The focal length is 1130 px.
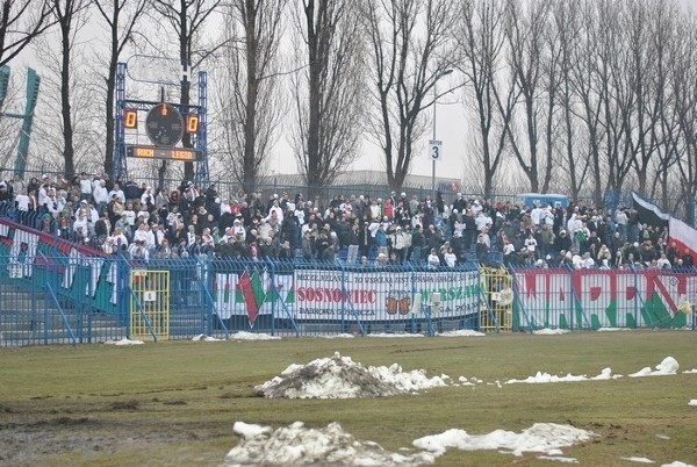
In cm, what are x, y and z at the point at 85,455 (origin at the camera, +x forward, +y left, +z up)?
(1024, 238, -201)

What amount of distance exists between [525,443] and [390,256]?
89.1 ft

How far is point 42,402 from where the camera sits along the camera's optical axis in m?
14.3

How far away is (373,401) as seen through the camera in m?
14.4

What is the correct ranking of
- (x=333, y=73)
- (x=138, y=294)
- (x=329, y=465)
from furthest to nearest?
1. (x=333, y=73)
2. (x=138, y=294)
3. (x=329, y=465)

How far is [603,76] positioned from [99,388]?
48353mm

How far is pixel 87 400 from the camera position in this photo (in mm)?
14586

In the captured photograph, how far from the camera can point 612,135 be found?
62500mm

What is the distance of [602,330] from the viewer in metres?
35.8

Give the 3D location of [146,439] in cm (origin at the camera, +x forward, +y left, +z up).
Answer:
(1100, 196, -200)

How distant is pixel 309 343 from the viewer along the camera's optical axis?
27.3 m

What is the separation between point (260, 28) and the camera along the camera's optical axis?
46.0 meters

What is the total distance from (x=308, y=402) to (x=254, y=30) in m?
33.2

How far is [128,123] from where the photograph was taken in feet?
123

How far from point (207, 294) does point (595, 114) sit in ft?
123

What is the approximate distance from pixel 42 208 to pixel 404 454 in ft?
77.4

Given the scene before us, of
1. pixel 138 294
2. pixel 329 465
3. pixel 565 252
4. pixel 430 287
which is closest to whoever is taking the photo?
pixel 329 465

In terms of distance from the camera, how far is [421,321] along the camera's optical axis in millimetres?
33125

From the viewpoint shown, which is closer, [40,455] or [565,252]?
[40,455]

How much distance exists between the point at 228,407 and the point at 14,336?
13.5 meters

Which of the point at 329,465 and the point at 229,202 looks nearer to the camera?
the point at 329,465

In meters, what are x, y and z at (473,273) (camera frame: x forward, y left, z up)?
(34.38, -3.79, -1.21)

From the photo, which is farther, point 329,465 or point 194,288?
point 194,288
